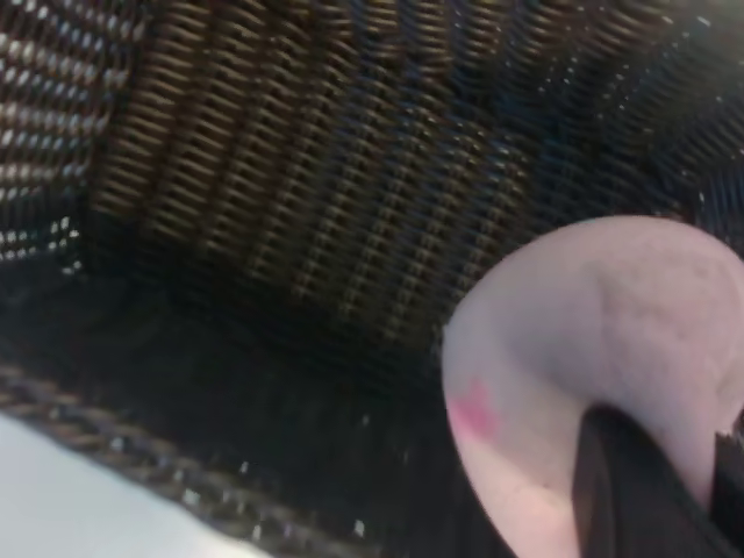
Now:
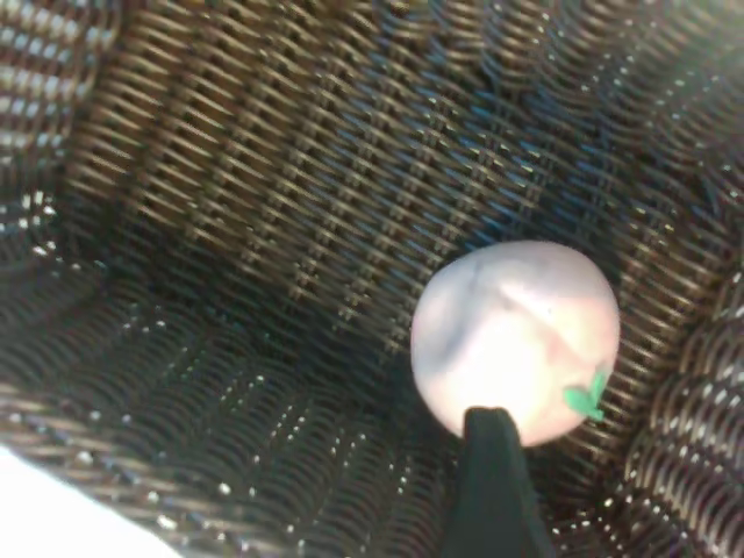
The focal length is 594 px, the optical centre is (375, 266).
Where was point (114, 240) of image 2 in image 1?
[133, 255]
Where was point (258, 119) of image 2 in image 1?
[256, 138]
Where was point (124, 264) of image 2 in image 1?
[144, 276]
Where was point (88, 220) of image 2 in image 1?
[110, 239]
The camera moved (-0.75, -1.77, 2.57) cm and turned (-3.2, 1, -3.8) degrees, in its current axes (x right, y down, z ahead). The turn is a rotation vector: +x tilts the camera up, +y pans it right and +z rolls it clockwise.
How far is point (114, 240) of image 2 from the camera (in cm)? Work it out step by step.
Same point in image 1: (133, 255)
Lens distortion: small
With the camera's turn undone = (133, 255) rotated by (3.2, -1, 3.8) degrees = (122, 205)
Shift in y = 205 - 240 = -35 px
Pixels from centre = 205 - 266 = -61 px
Depth = (focal length · move down - pixels from centre · move ahead) / shift = (594 · (-1.77) - (-61) · 2.57) / (-35) = (-1051.38 - (-156.77)) / (-35) = -894.61 / (-35) = 25.6 cm
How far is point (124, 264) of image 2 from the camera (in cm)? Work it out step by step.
Same point in image 1: (144, 276)
Lens distortion: small
With the camera's turn undone = (144, 276) rotated by (3.2, -1, 3.8) degrees = (133, 227)
Shift in y = 227 - 264 = -37 px
Pixels from centre = 227 - 266 = -39 px
Depth = (focal length · move down - pixels from centre · move ahead) / shift = (594 · (-1.77) - (-39) · 2.57) / (-37) = (-1051.38 - (-100.23)) / (-37) = -951.15 / (-37) = 25.7 cm
